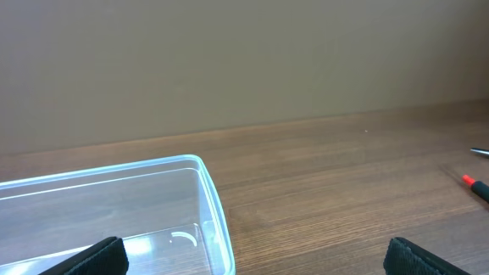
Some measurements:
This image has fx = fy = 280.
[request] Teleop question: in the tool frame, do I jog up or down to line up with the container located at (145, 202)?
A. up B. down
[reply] B
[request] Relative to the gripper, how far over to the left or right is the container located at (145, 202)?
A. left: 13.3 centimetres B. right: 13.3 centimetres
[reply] A
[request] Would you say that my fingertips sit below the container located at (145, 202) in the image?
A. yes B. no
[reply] A
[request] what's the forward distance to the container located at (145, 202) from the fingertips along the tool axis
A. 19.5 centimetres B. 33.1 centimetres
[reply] A
